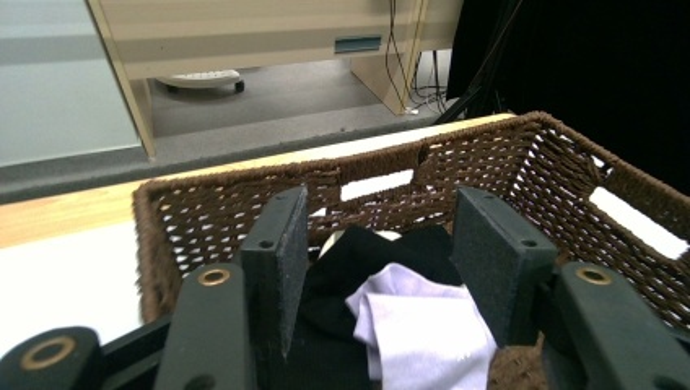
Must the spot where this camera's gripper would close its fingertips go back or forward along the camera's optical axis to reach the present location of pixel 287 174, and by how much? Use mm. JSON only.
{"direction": "forward", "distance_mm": 169}

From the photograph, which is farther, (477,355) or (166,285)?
(477,355)

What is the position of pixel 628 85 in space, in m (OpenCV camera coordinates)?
(0.929, -0.361, 1.148)

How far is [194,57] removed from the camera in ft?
4.324

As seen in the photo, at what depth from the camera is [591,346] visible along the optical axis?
5.3 centimetres

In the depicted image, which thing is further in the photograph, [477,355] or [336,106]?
[336,106]

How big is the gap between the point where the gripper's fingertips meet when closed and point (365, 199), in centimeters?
21.9

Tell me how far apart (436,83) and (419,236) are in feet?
5.370

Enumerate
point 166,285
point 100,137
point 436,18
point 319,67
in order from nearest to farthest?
1. point 166,285
2. point 100,137
3. point 436,18
4. point 319,67

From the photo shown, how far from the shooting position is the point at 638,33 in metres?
1.103

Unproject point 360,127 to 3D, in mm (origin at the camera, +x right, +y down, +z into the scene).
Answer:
(73, -330, 1722)

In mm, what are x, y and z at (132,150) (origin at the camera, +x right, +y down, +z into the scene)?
(-867, -184, 1429)

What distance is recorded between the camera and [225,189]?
266 millimetres

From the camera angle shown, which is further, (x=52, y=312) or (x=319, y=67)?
(x=319, y=67)

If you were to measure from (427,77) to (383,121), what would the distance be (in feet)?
1.041

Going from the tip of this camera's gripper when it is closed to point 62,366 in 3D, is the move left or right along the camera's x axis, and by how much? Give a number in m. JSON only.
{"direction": "left", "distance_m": 0.050}

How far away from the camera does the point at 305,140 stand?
5.280ft

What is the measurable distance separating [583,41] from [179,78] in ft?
5.810

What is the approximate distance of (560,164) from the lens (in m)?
0.357

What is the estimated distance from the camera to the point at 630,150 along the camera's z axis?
1.170m

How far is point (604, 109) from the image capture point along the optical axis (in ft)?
4.018

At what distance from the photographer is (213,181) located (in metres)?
0.259

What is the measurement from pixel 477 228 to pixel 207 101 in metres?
1.947

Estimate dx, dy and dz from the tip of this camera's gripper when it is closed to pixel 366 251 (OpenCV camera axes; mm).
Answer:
(7, 37, 167)

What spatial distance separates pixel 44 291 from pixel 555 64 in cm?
162.1

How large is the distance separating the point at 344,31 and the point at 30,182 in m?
1.305

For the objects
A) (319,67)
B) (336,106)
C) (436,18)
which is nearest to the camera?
(436,18)
